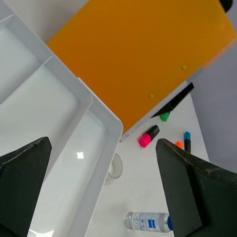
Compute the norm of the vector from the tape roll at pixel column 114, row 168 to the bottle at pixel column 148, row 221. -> 4.5 inches
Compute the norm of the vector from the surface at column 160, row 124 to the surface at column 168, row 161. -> 19.5 inches
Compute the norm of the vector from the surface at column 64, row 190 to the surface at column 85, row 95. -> 6.6 inches
